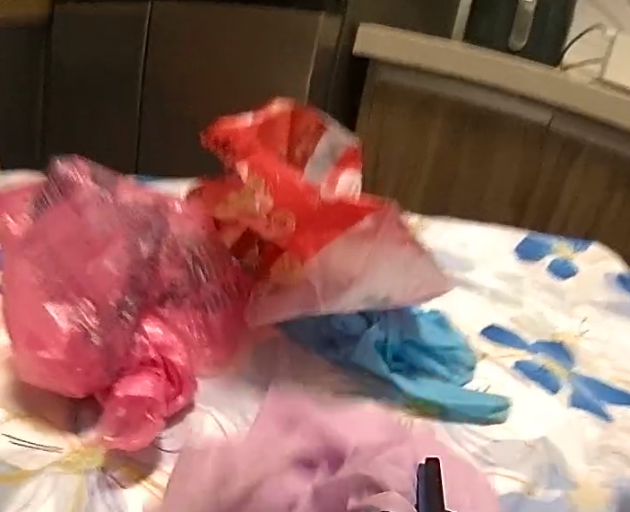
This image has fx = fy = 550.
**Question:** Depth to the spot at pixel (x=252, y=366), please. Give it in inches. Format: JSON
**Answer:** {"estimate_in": 9.2}

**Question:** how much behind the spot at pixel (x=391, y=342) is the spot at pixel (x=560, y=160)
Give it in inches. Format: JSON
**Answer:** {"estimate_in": 21.6}

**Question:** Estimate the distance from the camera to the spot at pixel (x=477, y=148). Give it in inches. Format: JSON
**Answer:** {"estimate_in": 33.0}

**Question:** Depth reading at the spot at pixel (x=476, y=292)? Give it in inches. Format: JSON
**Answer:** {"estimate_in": 14.3}

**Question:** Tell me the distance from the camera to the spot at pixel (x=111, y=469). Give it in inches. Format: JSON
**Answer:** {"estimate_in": 6.8}

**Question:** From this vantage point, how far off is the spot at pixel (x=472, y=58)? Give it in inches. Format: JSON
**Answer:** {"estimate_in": 31.0}

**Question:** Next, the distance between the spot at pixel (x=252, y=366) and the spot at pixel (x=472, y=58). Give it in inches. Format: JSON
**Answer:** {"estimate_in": 27.9}

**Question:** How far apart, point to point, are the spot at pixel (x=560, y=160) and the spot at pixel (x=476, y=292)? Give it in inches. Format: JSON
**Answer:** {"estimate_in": 20.6}

